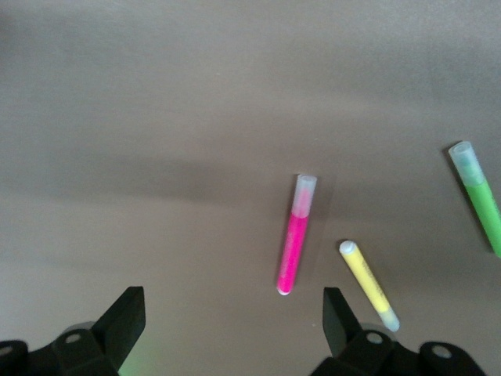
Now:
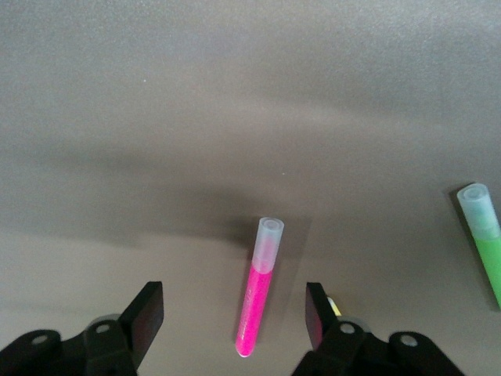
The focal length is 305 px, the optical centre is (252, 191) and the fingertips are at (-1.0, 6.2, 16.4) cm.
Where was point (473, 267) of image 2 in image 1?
[467, 212]
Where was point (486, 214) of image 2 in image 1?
[472, 164]
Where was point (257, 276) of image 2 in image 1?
[295, 220]
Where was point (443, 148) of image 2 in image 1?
[435, 115]
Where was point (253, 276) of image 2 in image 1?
[292, 221]
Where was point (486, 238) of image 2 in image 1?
[473, 184]
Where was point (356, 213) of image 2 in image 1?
[371, 169]
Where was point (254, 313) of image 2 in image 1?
[294, 253]
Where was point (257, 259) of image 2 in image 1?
[296, 207]
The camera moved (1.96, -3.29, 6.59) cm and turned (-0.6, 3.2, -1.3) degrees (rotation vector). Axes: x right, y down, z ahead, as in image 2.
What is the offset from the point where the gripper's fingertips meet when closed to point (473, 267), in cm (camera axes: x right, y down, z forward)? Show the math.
Same point in image 1: (467, 212)
Lens distortion: small
With the camera's turn undone = (467, 212) rotated by (0.6, -3.2, 1.3) degrees = (442, 213)
Disparity in y = 213 − 267 = -54 px
Pixels from centre = 213 − 191 = 22 px
Depth = (focal length × move down − pixels from centre × move ahead) ÷ disparity = (305 × (-3.29) − 22 × 6.59) ÷ (-54) = (-1003.45 − 144.98) ÷ (-54) = -1148.43 ÷ (-54) = 21.3 cm
Right of the camera ≈ 15.6 cm
Down from the camera ≈ 5.4 cm
From the fingertips = (right, down, depth) − fingertips = (15.6, 5.4, 21.3) − (-1.0, 6.2, 16.4) = (16.6, -0.8, 4.9) cm
Would the fingertips close on that exact spot? no
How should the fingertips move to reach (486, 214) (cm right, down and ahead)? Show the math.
Same point in image 1: (472, 164)
Lens distortion: small
With the camera's turn undone = (472, 164) rotated by (0.6, -3.2, 1.3) degrees = (448, 166)
Disparity in y = 166 − 214 = -48 px
Pixels from centre = 166 − 191 = -25 px
Depth = (focal length × move down − pixels from centre × move ahead) ÷ disparity = (305 × (-3.29) − (-25) × 6.59) ÷ (-48) = (-1003.45 − (-164.75)) ÷ (-48) = -838.7 ÷ (-48) = 17.5 cm
Right of the camera ≈ 13.6 cm
Down from the camera ≈ 1.3 cm
From the fingertips = (right, down, depth) − fingertips = (13.6, 1.3, 17.5) − (-1.0, 6.2, 16.4) = (14.6, -4.9, 1.1) cm
Would the fingertips close on that exact spot? no
